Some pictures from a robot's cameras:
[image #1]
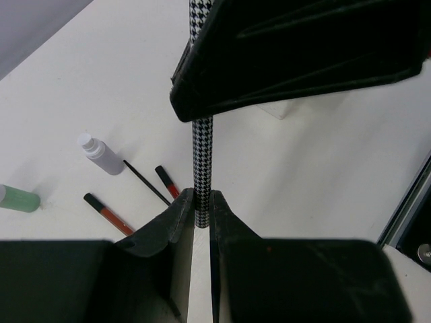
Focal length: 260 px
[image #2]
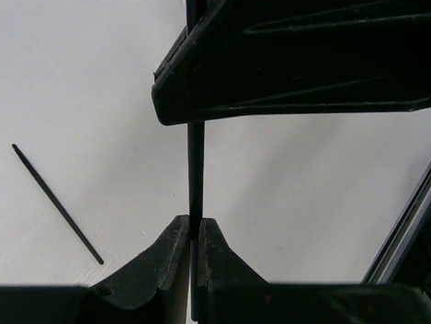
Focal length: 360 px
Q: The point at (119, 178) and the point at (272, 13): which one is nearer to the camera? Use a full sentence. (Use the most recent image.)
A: For the point at (119, 178) versus the point at (272, 13), closer to the camera is the point at (272, 13).
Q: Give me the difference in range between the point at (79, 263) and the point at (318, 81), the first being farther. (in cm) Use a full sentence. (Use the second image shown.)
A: The distance from the camera to the point at (79, 263) exceeds that to the point at (318, 81) by 23.9 centimetres.
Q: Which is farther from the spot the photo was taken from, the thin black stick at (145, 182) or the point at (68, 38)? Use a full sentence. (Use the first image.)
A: From the camera's viewpoint, the farther of the thin black stick at (145, 182) and the point at (68, 38) is the point at (68, 38).
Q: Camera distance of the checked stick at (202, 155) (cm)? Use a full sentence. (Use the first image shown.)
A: Looking through the camera, the checked stick at (202, 155) is about 12.3 centimetres away.
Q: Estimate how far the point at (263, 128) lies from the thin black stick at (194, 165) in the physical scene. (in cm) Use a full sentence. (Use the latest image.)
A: The actual distance between the thin black stick at (194, 165) and the point at (263, 128) is close to 32.3 centimetres.
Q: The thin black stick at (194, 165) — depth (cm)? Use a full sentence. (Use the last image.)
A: The camera sees the thin black stick at (194, 165) at a depth of 13.1 centimetres.
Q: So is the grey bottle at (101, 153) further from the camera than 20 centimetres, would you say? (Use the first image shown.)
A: Yep.
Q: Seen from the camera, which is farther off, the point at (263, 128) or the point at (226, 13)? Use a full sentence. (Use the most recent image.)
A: Given the point at (263, 128) and the point at (226, 13), the farther one from the lens is the point at (263, 128).
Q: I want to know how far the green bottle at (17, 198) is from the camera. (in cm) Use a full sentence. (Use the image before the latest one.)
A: The depth of the green bottle at (17, 198) is 37.5 centimetres.
